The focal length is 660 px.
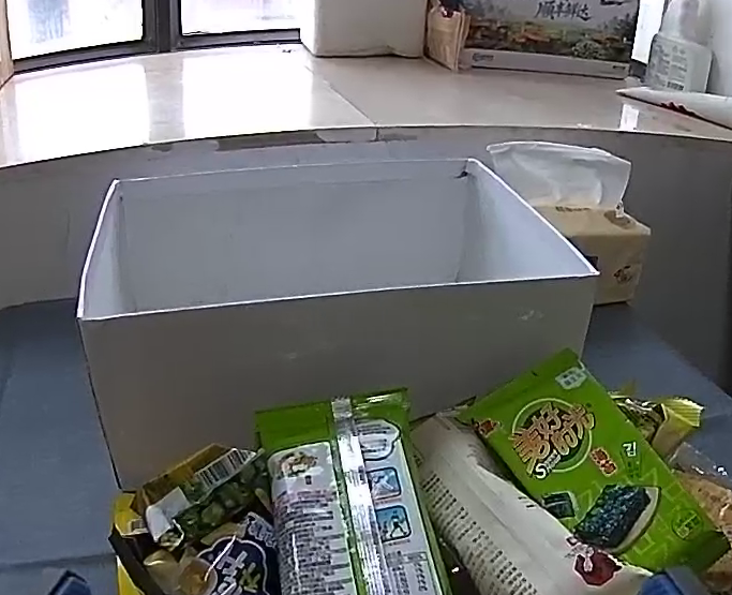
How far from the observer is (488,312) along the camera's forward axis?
357 millimetres

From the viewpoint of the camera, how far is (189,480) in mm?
269

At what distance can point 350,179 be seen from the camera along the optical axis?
519 mm

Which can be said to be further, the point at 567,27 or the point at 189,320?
the point at 567,27

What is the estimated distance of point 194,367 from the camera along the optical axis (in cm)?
33.3

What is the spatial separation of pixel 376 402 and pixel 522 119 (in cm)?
41.3

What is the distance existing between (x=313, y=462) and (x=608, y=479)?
15.0 centimetres

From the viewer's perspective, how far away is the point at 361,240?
1.782 ft

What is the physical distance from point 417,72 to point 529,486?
644 mm

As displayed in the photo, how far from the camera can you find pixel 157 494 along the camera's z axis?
0.267 m

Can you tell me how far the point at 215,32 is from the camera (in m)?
1.015

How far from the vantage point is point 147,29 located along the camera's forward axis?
96.3cm

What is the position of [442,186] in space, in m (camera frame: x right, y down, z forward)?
(0.062, -0.093, 0.537)

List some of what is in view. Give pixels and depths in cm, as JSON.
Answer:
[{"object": "long green-and-silver foil packet", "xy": [357, 546], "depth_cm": 26.1}, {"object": "open white cardboard box", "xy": [335, 305], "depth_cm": 33.4}]

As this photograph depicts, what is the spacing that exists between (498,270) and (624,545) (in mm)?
253

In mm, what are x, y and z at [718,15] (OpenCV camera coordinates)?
(493, -418, 782)

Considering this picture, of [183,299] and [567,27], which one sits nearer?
[183,299]

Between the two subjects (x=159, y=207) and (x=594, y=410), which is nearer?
(x=594, y=410)
